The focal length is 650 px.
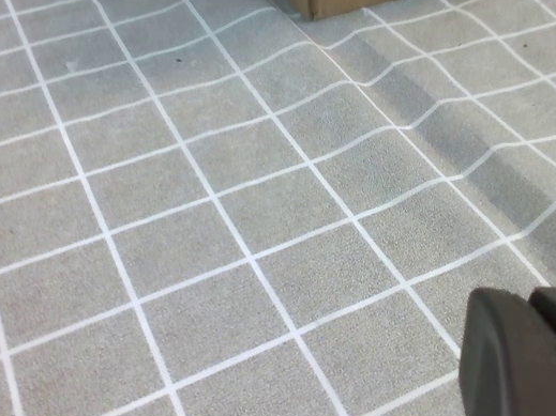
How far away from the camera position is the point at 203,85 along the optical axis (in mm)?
338

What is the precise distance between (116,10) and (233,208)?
0.587ft

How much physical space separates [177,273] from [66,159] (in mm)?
88

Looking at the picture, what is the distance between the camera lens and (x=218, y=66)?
347mm

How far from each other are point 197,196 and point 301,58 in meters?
0.110

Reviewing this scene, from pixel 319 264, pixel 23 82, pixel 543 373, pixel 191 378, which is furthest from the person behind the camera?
pixel 23 82

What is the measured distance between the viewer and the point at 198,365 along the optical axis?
0.747 ft

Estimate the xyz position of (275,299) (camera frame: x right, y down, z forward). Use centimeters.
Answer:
(-0.1, 3.5, 24.6)

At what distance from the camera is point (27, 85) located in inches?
13.38

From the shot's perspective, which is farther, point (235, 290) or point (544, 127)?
point (544, 127)

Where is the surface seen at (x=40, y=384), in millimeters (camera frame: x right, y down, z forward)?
(-81, 61, 224)

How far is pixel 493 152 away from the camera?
29.7cm

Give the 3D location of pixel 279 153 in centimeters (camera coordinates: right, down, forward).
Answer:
(0.1, -2.5, 30.2)

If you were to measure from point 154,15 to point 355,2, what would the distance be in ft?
0.386

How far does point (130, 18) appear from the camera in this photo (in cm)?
38.2

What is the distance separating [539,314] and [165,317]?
16.4 cm

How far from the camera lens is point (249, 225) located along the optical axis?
272 mm

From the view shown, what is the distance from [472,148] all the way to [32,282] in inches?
7.81

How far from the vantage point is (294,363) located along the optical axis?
0.228 meters

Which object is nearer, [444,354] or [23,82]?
[444,354]

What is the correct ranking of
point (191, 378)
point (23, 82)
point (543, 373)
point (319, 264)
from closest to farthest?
1. point (543, 373)
2. point (191, 378)
3. point (319, 264)
4. point (23, 82)

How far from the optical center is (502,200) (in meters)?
0.277
